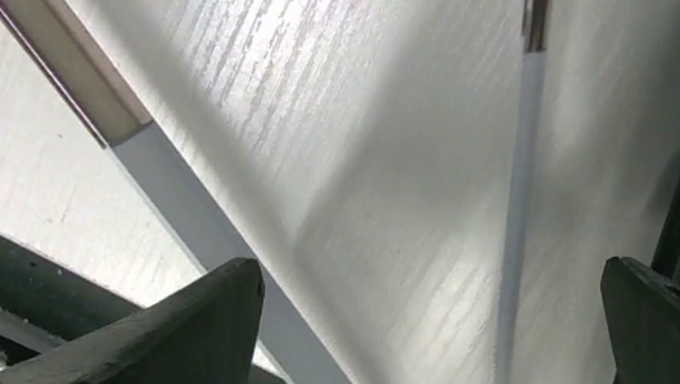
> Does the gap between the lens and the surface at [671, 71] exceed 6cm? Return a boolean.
true
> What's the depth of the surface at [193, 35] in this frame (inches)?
6.5in or so.
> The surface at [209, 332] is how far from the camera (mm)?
Maybe 118mm.
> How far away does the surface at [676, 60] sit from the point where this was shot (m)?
It's about 0.141m away.
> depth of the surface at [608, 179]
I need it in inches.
Roughly 6.1in from the viewpoint.
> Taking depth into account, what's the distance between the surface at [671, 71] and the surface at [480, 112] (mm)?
Approximately 45mm.
